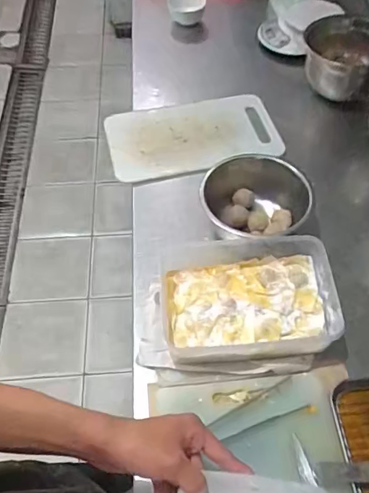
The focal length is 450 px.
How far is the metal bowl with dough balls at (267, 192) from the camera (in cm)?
73.3
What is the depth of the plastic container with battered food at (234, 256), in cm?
64.3
